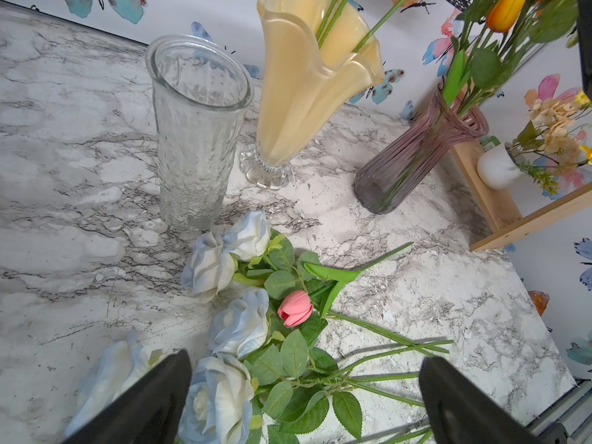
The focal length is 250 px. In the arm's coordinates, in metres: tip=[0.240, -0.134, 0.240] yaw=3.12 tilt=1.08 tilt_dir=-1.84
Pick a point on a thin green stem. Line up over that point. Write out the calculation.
Thin green stem: pixel (356, 384)
Where the gripper would land: (229, 381)
Gap right in the image ≈ 0.176 m
Gap up in the image ≈ 0.002 m
Image right, in the arm's axes = (cos(yaw), sin(yaw)) = (cos(3.12), sin(3.12)) = (-1.000, 0.022)
Image up, in the arm's axes = (-sin(yaw), cos(yaw)) = (-0.022, -1.000)
Move = gap right * image right + gap up * image up = 0.176 * (-1.000, 0.022) + 0.002 * (-0.022, -1.000) = (-0.176, 0.002) m
Target = tip + move = (0.240, -0.134) + (-0.176, 0.002) = (0.064, -0.132) m
Distance to move = sqrt((-0.176)^2 + 0.002^2) = 0.176 m
Lined up before moving (within 0.02 m)? 0.176 >= 0.02, so no
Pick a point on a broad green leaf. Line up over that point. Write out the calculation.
Broad green leaf: pixel (294, 349)
Where the gripper would land: (229, 381)
Gap right in the image ≈ 0.068 m
Gap up in the image ≈ 0.029 m
Image right, in the arm's axes = (cos(yaw), sin(yaw)) = (cos(3.12), sin(3.12)) = (-1.000, 0.022)
Image up, in the arm's axes = (-sin(yaw), cos(yaw)) = (-0.022, -1.000)
Move = gap right * image right + gap up * image up = 0.068 * (-1.000, 0.022) + 0.029 * (-0.022, -1.000) = (-0.069, -0.028) m
Target = tip + move = (0.240, -0.134) + (-0.069, -0.028) = (0.171, -0.162) m
Distance to move = sqrt((-0.069)^2 + (-0.028)^2) = 0.074 m
Lined up before moving (within 0.02 m)? 0.074 >= 0.02, so no
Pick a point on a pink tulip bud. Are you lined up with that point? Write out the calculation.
Pink tulip bud: pixel (297, 307)
Where the gripper would land: (229, 381)
Gap right in the image ≈ 0.067 m
Gap up in the image ≈ 0.068 m
Image right, in the arm's axes = (cos(yaw), sin(yaw)) = (cos(3.12), sin(3.12)) = (-1.000, 0.022)
Image up, in the arm's axes = (-sin(yaw), cos(yaw)) = (-0.022, -1.000)
Move = gap right * image right + gap up * image up = 0.067 * (-1.000, 0.022) + 0.068 * (-0.022, -1.000) = (-0.068, -0.067) m
Target = tip + move = (0.240, -0.134) + (-0.068, -0.067) = (0.172, -0.201) m
Distance to move = sqrt((-0.068)^2 + (-0.067)^2) = 0.095 m
Lined up (within 0.02 m)? 0.095 >= 0.02, so no
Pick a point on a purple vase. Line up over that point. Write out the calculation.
Purple vase: pixel (388, 178)
Where the gripper would land: (229, 381)
Gap right in the image ≈ 0.213 m
Gap up in the image ≈ 0.276 m
Image right, in the arm's axes = (cos(yaw), sin(yaw)) = (cos(3.12), sin(3.12)) = (-1.000, 0.022)
Image up, in the arm's axes = (-sin(yaw), cos(yaw)) = (-0.022, -1.000)
Move = gap right * image right + gap up * image up = 0.213 * (-1.000, 0.022) + 0.276 * (-0.022, -1.000) = (-0.219, -0.271) m
Target = tip + move = (0.240, -0.134) + (-0.219, -0.271) = (0.021, -0.405) m
Distance to move = sqrt((-0.219)^2 + (-0.271)^2) = 0.348 m
Lined up before moving (within 0.02 m)? 0.348 >= 0.02, so no
